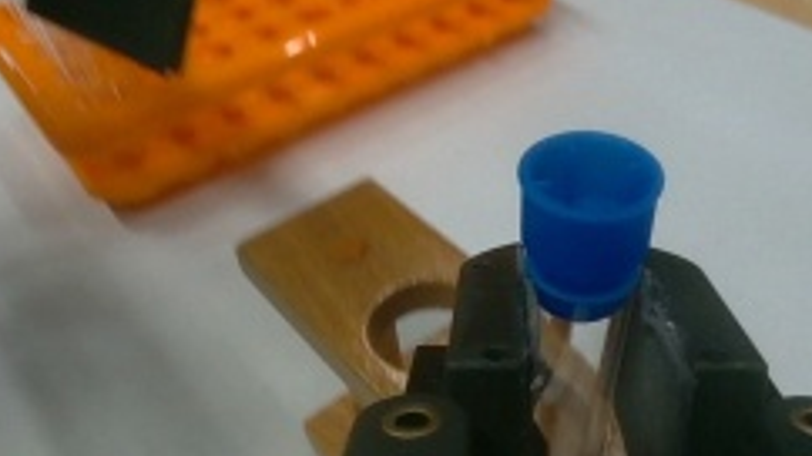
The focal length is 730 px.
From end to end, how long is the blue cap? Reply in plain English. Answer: Best guess, 19 millimeters.
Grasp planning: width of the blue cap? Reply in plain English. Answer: It's about 12 millimeters across.
